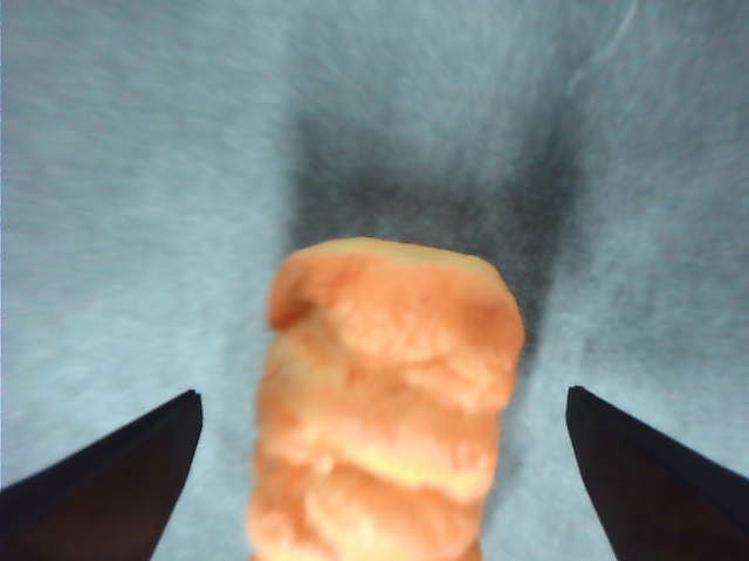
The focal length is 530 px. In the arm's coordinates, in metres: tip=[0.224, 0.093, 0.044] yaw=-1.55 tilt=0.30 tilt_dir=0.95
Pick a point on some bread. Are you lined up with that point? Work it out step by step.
Bread: at (386, 399)
Going straight down, the gripper lands at: (388, 405)
Gap right in the picture: about 0.003 m
Gap up in the picture: about 0.010 m
Picture right, in the arm's axes = (cos(yaw), sin(yaw)) = (cos(-1.55), sin(-1.55)) = (0.021, -1.000)
Picture up, in the arm's axes = (-sin(yaw), cos(yaw)) = (1.000, 0.021)
Move = gap right * picture right + gap up * picture up = 0.003 * (0.021, -1.000) + 0.010 * (1.000, 0.021) = (0.010, -0.003) m
Goal = tip + move = (0.224, 0.093) + (0.010, -0.003) = (0.234, 0.090) m
Distance to move = sqrt(0.010^2 + (-0.003)^2) = 0.010 m
Lined up (within 0.02 m)? 0.010 < 0.02, so yes
